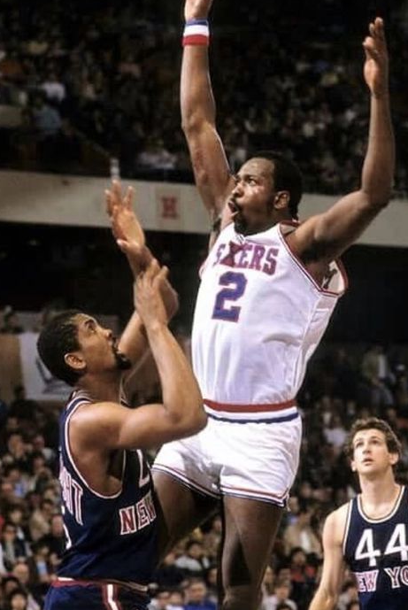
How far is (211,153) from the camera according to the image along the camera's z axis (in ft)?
20.2

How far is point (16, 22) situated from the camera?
23.5 metres

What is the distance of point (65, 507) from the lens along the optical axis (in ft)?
17.3

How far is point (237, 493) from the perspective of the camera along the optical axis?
567cm

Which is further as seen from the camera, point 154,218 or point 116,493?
point 154,218

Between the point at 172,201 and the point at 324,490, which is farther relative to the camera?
the point at 172,201

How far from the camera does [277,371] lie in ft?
19.3

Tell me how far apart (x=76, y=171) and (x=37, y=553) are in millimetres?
7981

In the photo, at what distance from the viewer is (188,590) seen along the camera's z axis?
13535 mm

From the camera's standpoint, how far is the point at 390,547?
23.2ft

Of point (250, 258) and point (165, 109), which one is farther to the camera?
point (165, 109)

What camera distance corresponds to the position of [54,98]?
21.8 m

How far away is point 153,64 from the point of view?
24697 mm

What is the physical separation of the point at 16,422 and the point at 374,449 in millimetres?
10055

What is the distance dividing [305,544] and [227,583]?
36.4ft

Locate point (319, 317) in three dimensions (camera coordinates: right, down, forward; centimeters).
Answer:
(47, 5, 601)

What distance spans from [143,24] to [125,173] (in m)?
5.50

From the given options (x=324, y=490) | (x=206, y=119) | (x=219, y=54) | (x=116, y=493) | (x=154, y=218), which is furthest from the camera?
(x=219, y=54)

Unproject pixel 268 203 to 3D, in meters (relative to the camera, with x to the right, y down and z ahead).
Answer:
(0.26, -0.41, 5.98)

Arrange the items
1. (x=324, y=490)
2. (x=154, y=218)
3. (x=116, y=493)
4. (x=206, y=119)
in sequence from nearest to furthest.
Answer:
(x=116, y=493) < (x=206, y=119) < (x=324, y=490) < (x=154, y=218)

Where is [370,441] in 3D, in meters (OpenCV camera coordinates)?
(0.82, 0.67, 7.25)

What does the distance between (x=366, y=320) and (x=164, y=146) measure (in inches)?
267

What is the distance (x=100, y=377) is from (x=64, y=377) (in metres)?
0.15
